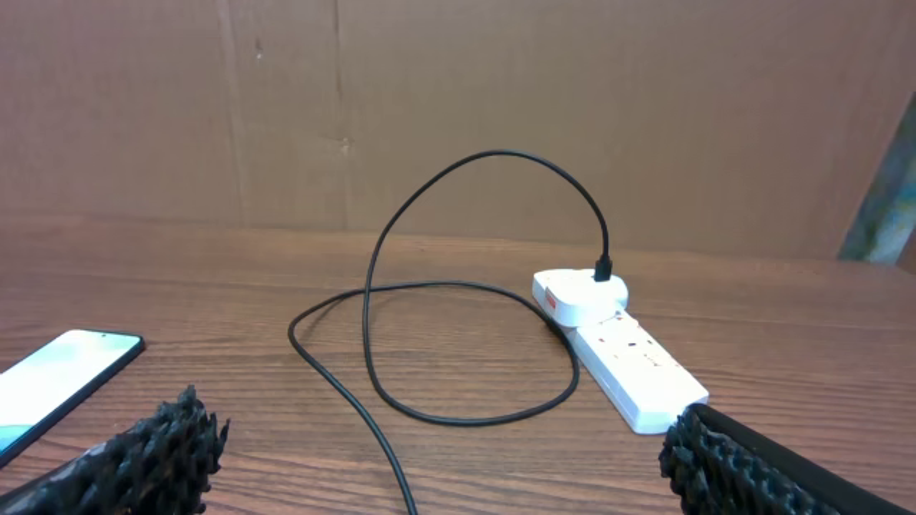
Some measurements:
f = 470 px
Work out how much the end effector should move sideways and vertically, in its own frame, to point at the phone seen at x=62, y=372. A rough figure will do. left 30 cm, down 16 cm
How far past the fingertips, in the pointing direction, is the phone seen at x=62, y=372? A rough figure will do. approximately 21 cm
